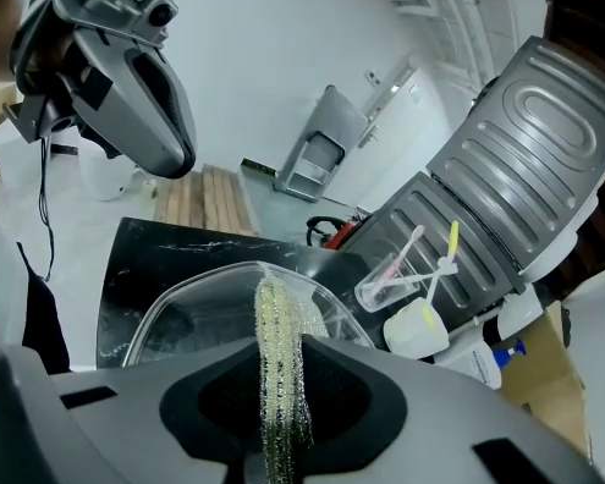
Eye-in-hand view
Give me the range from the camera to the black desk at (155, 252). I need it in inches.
6.6 in

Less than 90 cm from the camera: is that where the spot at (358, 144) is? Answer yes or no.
No

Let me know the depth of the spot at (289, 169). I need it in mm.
1733 mm

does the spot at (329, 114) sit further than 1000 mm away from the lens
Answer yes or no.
Yes

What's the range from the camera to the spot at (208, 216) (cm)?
119.5 cm

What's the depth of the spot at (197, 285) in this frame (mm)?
169 mm

